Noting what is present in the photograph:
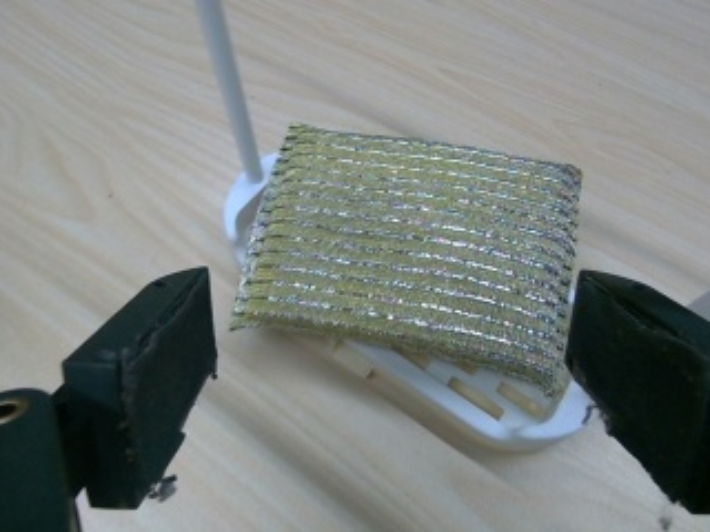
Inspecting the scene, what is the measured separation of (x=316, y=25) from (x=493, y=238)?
0.21 meters

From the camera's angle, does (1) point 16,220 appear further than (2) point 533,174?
Yes

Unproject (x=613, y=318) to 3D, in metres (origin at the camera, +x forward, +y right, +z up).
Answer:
(0.080, 0.043, -0.009)

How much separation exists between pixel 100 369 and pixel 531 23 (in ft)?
1.08

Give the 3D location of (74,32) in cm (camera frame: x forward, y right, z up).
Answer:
(30.5, -18.1, 15.1)

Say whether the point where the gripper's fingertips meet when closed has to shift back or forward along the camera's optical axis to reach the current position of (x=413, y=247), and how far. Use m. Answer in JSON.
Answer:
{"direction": "forward", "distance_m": 0.062}

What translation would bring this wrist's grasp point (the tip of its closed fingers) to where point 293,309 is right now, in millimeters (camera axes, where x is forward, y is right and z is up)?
(54, -28, -9)

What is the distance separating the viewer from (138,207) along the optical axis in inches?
9.33

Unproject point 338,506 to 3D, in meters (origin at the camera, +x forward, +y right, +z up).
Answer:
(0.173, -0.006, -0.087)

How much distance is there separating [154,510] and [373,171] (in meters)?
0.15

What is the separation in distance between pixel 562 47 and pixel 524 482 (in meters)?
0.25

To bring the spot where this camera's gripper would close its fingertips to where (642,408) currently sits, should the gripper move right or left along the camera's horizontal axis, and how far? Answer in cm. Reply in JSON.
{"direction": "right", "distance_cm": 3.8}

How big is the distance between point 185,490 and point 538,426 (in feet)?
0.42

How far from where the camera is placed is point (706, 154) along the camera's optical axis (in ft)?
0.83

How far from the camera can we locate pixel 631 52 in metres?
0.29

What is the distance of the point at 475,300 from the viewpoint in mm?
167

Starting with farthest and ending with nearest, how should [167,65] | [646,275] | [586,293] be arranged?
[167,65]
[646,275]
[586,293]

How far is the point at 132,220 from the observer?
0.765 ft

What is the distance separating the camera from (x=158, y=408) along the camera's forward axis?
72 mm

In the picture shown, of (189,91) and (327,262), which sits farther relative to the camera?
(189,91)

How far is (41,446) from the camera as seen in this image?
0.05m

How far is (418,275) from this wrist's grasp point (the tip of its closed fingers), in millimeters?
59

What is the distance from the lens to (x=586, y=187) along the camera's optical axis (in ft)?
0.80

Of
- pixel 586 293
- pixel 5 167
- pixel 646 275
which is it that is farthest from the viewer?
pixel 5 167

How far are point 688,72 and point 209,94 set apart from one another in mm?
280

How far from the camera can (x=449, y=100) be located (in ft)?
0.90

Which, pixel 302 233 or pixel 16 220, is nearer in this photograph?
pixel 302 233
